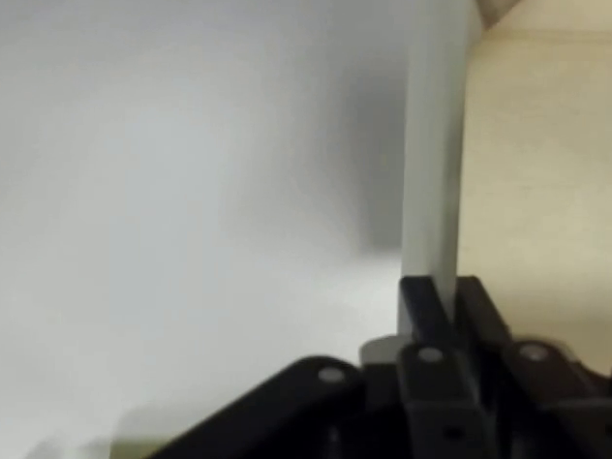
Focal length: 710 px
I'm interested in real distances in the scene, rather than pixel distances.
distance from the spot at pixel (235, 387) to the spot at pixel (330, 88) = 0.13m
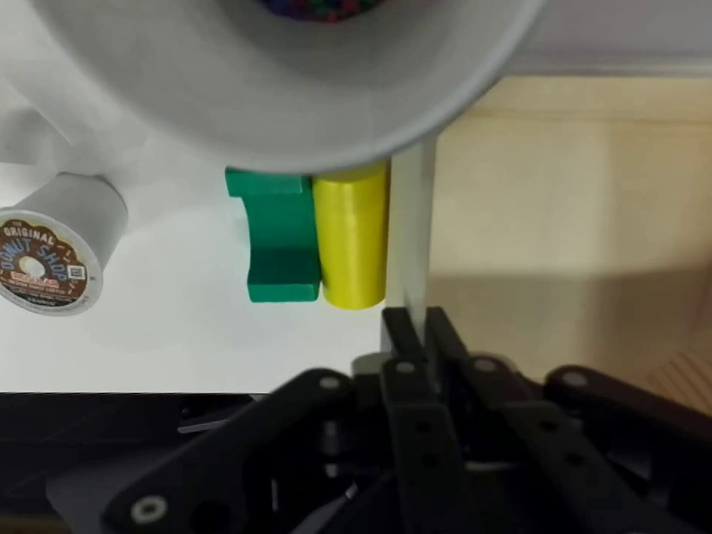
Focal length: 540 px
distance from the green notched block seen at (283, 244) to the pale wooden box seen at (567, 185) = 0.11m
